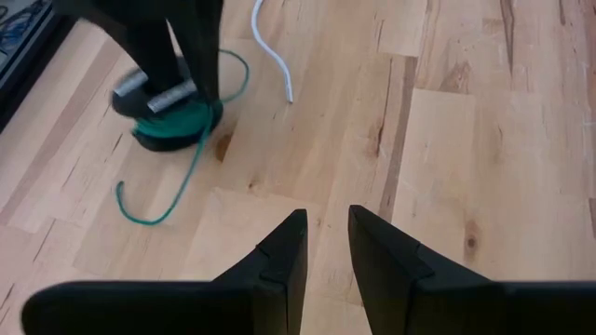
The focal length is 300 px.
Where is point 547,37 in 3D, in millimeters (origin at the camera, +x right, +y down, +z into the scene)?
(195, -105, 236)

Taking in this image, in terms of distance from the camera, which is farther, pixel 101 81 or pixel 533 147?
pixel 101 81

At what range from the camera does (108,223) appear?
0.23 meters

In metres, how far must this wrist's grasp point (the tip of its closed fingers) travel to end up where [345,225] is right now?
0.10

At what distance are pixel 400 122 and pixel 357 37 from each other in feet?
0.30

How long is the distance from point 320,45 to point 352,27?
0.109 feet

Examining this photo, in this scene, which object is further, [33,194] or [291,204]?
[33,194]

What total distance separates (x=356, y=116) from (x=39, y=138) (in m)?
0.28

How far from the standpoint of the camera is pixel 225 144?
0.24 m

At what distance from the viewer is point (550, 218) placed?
18.7 cm

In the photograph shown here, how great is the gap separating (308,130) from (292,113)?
0.02 m

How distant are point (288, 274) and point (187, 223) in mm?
175

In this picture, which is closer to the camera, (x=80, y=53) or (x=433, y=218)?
(x=433, y=218)

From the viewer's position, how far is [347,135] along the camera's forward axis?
0.23m

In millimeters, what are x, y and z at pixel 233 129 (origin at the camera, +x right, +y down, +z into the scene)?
(-54, -33, 242)

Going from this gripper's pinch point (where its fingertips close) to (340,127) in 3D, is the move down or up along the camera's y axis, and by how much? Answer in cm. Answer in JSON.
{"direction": "up", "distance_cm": 5.2}

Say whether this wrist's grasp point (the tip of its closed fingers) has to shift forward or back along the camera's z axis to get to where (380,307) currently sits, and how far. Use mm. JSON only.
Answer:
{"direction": "back", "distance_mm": 35}

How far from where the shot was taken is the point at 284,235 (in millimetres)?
80

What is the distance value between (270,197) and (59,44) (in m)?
0.29

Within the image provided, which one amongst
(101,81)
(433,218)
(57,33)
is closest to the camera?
(433,218)

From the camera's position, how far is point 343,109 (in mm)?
236

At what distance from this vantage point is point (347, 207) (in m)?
0.21

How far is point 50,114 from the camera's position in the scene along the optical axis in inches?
10.80

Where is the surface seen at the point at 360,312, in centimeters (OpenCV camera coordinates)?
(3.6, 8.6, 18.1)

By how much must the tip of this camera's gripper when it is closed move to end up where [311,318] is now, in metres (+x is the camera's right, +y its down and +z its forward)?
(-0.003, 0.072, 0.074)

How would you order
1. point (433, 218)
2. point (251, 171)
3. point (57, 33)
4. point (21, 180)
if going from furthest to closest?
point (57, 33) > point (21, 180) > point (251, 171) > point (433, 218)

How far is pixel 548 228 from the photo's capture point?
185mm
